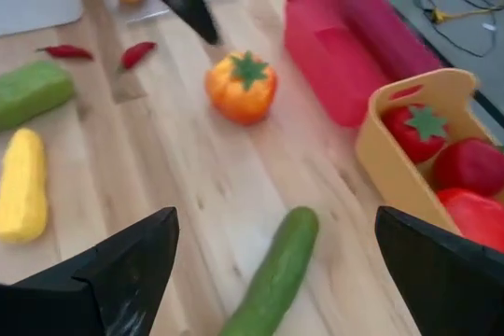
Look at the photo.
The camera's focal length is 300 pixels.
Q: If both were the same real size, which would look bigger in the photo: the red chili @ x=134, y=54 or the green cucumber @ x=255, y=321?
A: the green cucumber
Q: If every pixel's x is replaced by the image width minus x, which side of the red tomato @ x=416, y=127 does the red chili @ x=134, y=54 land on, left or right?
A: right
Q: Looking at this photo's reflection in a mirror, which side of the picture is the red chili @ x=134, y=54 on, left or right?
A: right
Q: If the red tomato @ x=416, y=127 and the green cucumber @ x=255, y=321 traded places in a tray, with the red tomato @ x=416, y=127 moving to where the green cucumber @ x=255, y=321 is, which way in the image would the red tomato @ x=416, y=127 move, left or right?
A: left
Q: Which is safer from a crop that removes the top part of the photo, the red chili @ x=134, y=54 or the green cucumber @ x=255, y=321?
A: the green cucumber
